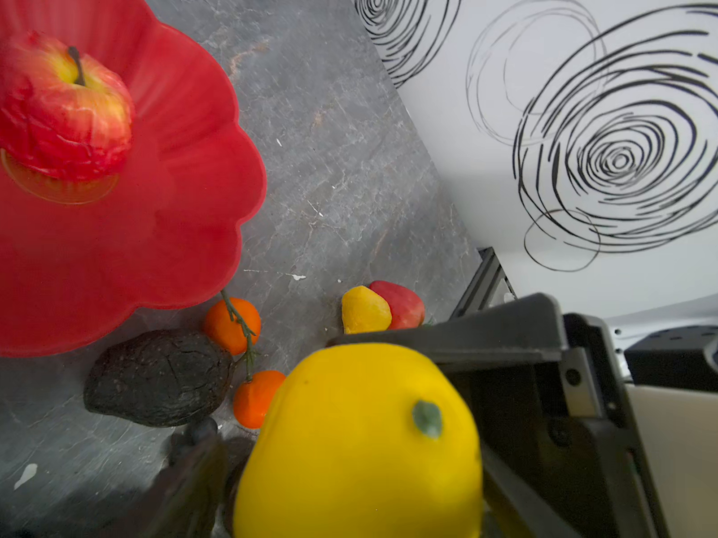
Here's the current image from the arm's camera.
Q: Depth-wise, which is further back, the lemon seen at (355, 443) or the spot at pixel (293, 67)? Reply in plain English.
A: Out of the lemon seen at (355, 443) and the spot at pixel (293, 67), the one further from the camera is the spot at pixel (293, 67).
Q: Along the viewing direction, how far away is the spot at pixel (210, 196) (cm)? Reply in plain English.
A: The camera sees the spot at pixel (210, 196) at a depth of 24.5 cm.
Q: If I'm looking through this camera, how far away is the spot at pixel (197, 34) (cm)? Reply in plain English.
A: The distance from the camera to the spot at pixel (197, 34) is 30.8 cm.
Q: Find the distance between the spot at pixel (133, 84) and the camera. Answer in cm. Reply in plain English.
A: The distance between the camera and the spot at pixel (133, 84) comes out to 23.5 cm.
